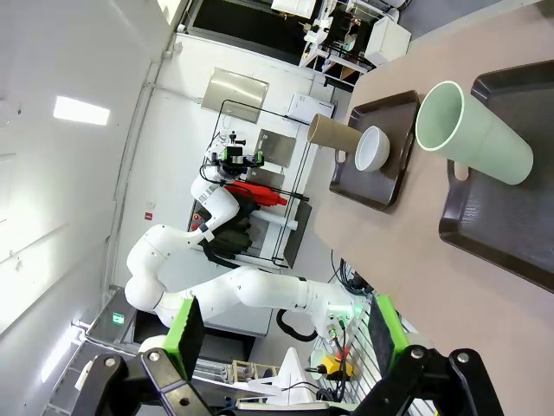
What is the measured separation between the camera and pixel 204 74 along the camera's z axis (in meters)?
3.936

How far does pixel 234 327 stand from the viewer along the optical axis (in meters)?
4.370

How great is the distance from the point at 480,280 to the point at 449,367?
0.373 m

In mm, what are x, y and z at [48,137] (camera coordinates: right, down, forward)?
(-1862, -621, 1978)

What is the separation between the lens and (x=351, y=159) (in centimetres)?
94.7

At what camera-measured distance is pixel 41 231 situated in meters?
2.142

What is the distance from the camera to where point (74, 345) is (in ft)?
9.723

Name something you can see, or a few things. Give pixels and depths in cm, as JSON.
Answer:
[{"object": "pale green cup", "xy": [472, 130], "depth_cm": 27.7}]

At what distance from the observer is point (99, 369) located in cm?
8.2

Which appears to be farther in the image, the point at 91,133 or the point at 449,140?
the point at 91,133

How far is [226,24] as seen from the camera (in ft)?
12.894

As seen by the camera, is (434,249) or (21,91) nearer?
(434,249)

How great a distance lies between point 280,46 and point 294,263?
3090 mm

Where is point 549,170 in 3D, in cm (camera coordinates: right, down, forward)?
(33.7, -5.6, 28.9)

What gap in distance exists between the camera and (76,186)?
2.642 metres

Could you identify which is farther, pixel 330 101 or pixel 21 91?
pixel 330 101

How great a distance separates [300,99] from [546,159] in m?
4.216

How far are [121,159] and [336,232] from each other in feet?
11.434
